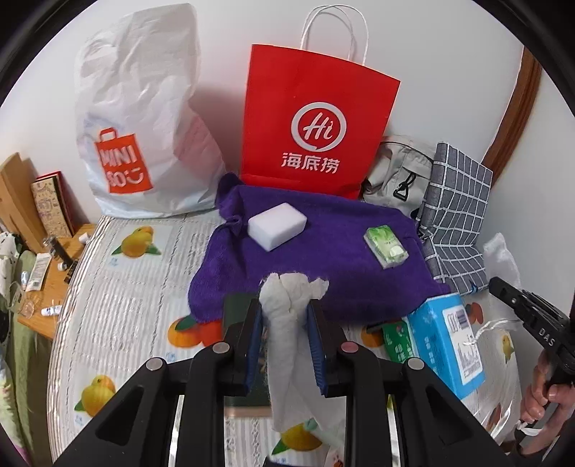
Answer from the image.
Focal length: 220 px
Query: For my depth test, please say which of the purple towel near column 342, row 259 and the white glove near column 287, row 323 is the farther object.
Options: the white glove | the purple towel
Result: the purple towel
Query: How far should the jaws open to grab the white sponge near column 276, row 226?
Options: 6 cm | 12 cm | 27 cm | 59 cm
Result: 6 cm
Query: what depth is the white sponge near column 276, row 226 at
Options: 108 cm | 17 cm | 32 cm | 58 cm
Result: 32 cm
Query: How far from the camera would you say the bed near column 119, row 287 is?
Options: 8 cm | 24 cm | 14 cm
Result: 24 cm
